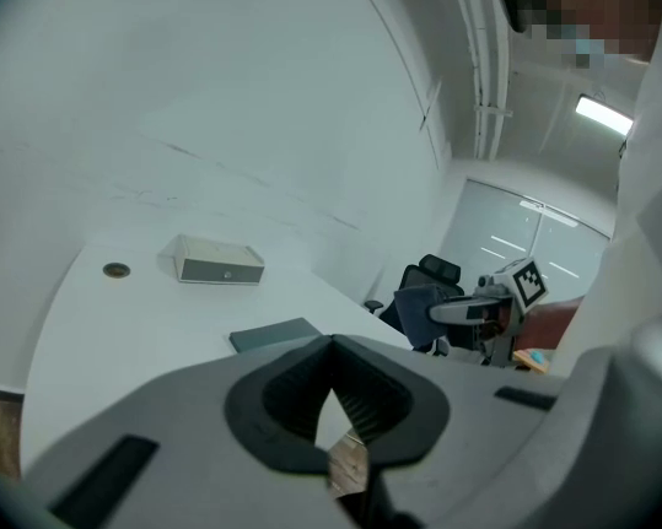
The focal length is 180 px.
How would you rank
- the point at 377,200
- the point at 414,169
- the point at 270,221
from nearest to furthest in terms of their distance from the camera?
the point at 270,221, the point at 377,200, the point at 414,169

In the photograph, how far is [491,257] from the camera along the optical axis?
1.83 m

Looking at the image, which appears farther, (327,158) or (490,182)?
(490,182)

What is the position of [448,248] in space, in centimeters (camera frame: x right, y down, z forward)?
(150.1, -18.0, 212.6)

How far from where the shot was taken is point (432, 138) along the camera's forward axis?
129.8 cm

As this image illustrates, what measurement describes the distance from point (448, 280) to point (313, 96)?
1449 millimetres

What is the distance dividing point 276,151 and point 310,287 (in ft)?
1.65

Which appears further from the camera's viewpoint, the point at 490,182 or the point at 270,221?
the point at 490,182

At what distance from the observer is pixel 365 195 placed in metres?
0.95

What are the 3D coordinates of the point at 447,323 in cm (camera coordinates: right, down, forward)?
(16.2, 8.5, 23.2)

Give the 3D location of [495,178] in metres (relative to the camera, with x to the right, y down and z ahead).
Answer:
(2.120, -1.047, 1.752)

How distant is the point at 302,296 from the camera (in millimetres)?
620

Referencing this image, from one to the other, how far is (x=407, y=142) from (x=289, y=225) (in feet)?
3.26

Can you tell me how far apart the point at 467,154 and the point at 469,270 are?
5.163 ft

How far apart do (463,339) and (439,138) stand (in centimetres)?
197.1

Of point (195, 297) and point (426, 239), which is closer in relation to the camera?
point (195, 297)

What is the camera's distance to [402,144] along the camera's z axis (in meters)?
0.99

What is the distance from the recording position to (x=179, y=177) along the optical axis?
357mm

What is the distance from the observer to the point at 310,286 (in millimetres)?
736

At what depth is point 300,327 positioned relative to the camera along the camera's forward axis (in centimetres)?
43.2

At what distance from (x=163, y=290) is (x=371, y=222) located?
3.472ft

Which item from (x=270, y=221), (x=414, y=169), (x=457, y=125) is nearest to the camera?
(x=270, y=221)

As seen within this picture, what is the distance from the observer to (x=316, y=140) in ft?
1.92
